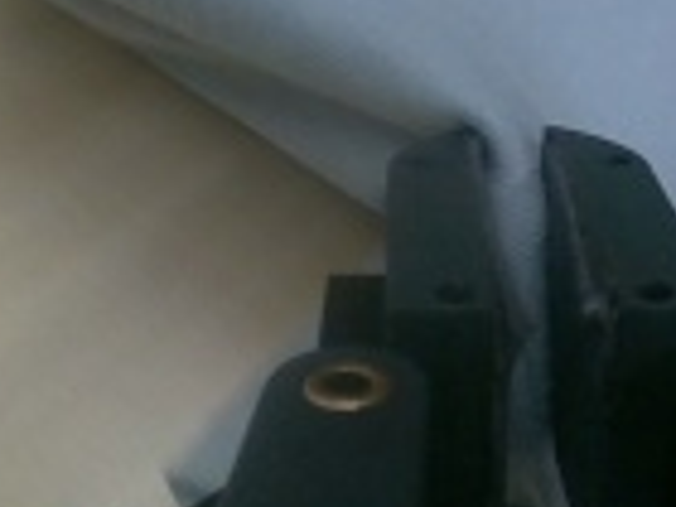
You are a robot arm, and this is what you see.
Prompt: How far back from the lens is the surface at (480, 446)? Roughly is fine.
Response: 0.08 metres

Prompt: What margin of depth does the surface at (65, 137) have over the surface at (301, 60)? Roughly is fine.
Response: 0.04 metres

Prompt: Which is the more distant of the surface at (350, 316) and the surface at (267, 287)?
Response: the surface at (267, 287)

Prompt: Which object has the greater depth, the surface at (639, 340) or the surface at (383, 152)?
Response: the surface at (383, 152)

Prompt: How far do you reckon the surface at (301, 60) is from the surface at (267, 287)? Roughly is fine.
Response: 0.04 metres

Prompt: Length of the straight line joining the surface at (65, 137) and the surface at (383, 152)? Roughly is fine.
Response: 0.06 metres

